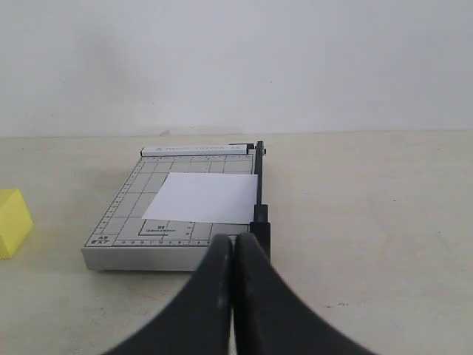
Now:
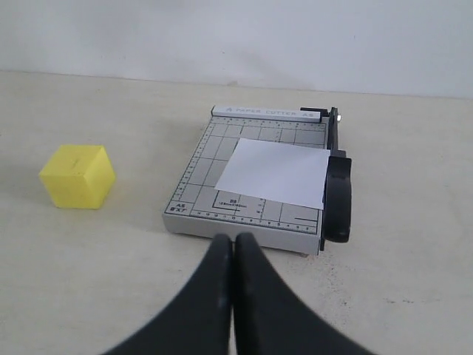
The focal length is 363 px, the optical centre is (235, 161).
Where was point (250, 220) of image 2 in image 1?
[179, 242]
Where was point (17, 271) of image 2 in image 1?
out of view
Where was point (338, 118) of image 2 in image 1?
[264, 149]
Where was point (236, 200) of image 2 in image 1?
[165, 226]
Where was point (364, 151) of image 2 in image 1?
[292, 178]
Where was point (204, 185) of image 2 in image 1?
[130, 216]
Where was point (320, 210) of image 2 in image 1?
[249, 225]
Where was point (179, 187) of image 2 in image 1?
[103, 221]
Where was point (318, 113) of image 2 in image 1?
[245, 145]
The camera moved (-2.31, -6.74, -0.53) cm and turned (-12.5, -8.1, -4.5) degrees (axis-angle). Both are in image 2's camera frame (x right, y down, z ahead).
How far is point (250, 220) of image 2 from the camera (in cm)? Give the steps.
In image 1: (179, 242)
Lens distortion: small
Corrected for the turn = (179, 242) rotated by (12.5, 8.1, 4.5) degrees = (229, 159)
Shift in y = 159 - 220 = -61 px
Pixels from centre = 159 - 161 = -2 px
Depth = (focal length × move down - pixels from centre × move ahead) / shift = (363 × (-6.74) - (-2) × (-0.53)) / (-61) = (-2446.62 - 1.06) / (-61) = -2447.68 / (-61) = 40.1 cm
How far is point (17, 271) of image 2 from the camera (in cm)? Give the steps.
In image 1: out of view, so can't triangulate
Estimated depth ≈ 41.7 cm
